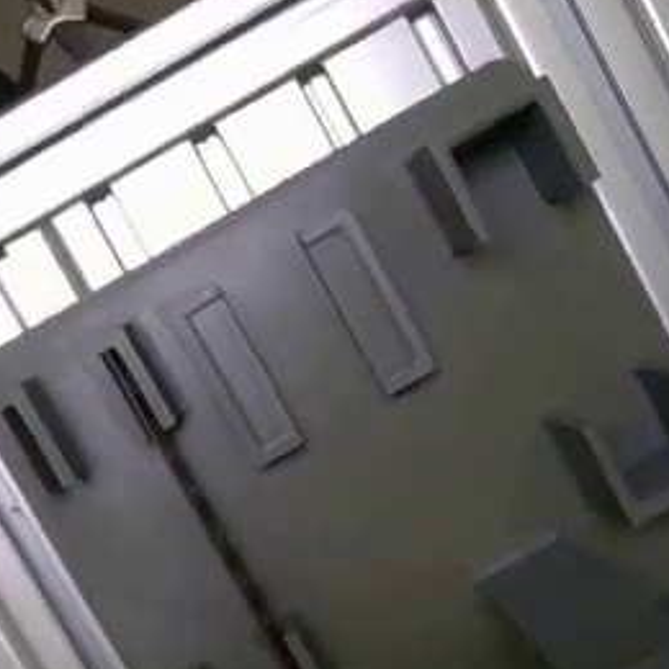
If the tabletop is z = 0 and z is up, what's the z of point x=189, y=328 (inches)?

0.7

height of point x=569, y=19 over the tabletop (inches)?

0.0

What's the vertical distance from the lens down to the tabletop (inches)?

13.3

